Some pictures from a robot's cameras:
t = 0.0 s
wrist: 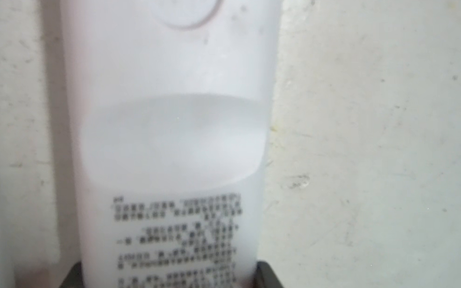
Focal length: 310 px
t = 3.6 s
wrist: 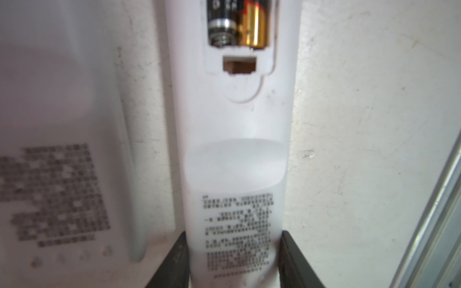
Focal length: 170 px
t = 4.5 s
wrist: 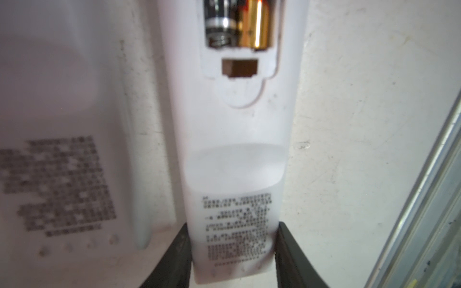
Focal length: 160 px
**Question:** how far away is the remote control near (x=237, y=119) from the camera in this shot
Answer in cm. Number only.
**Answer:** 6.4

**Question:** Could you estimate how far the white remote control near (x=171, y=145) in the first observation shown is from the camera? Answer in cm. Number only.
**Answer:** 7.0

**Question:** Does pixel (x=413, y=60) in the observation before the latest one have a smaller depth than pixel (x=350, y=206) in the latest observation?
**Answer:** Yes.

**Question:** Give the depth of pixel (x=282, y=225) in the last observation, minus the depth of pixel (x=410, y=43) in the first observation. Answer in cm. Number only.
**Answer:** -2.5

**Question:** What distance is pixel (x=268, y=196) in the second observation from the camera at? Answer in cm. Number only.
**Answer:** 7.4

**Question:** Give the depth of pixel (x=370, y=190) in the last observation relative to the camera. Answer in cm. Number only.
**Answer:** 11.3

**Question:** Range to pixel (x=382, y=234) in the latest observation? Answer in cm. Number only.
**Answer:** 13.1

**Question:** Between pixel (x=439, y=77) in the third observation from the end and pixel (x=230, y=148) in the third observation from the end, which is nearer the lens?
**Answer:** pixel (x=230, y=148) in the third observation from the end

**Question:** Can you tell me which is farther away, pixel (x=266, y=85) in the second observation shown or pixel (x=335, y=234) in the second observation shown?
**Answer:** pixel (x=335, y=234) in the second observation shown

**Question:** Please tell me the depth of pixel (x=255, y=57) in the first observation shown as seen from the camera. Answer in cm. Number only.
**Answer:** 7.1

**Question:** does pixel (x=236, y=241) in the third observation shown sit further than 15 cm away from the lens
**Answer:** No.

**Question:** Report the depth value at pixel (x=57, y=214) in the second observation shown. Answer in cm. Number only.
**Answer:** 6.5

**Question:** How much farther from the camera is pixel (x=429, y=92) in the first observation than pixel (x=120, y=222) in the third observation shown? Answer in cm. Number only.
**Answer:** 4.8

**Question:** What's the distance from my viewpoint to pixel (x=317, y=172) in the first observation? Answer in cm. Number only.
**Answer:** 11.2

